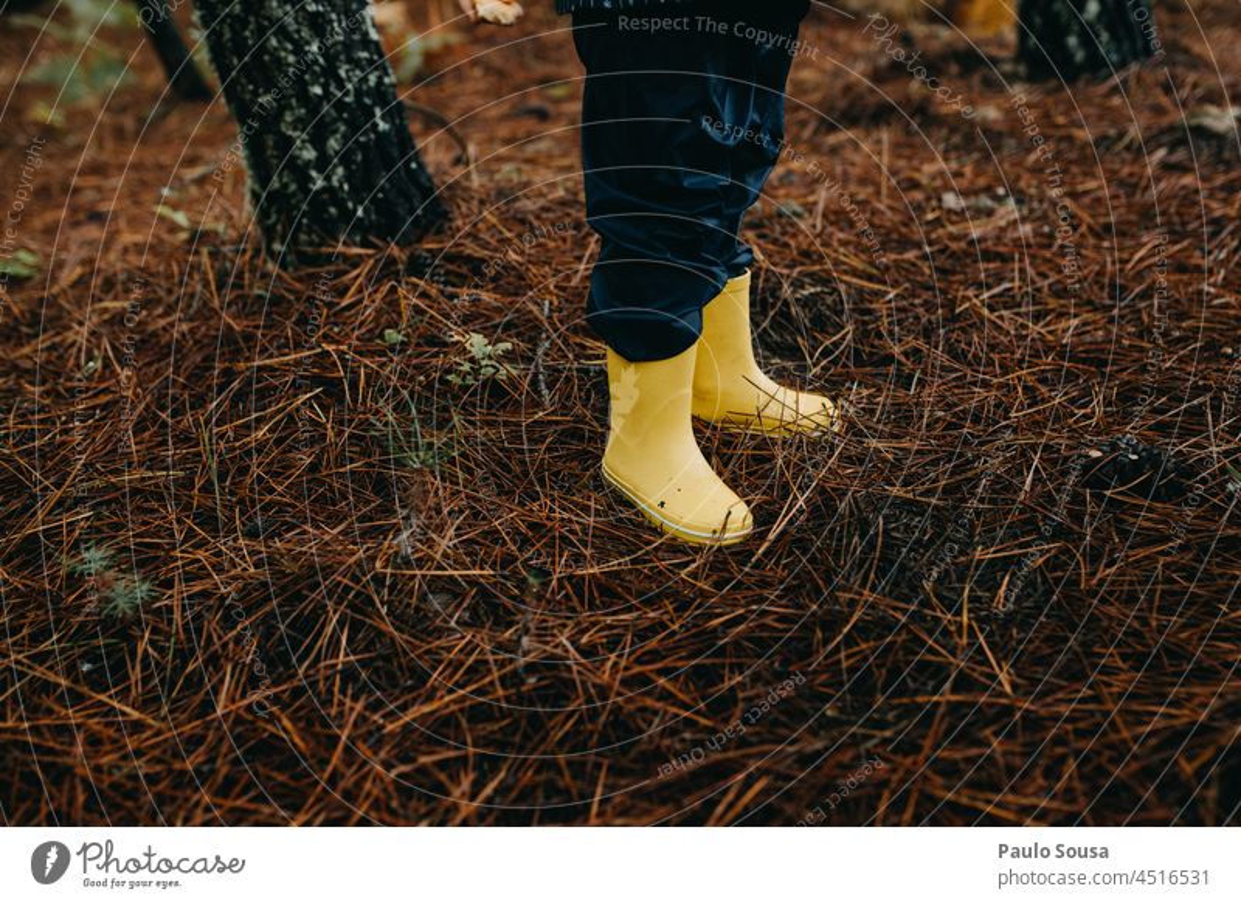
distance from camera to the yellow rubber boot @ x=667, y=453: 91.0 cm
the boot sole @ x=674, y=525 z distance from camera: 87.7 cm
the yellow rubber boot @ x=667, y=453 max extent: 21.7 cm
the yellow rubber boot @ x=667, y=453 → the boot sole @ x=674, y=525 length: 7.7 cm
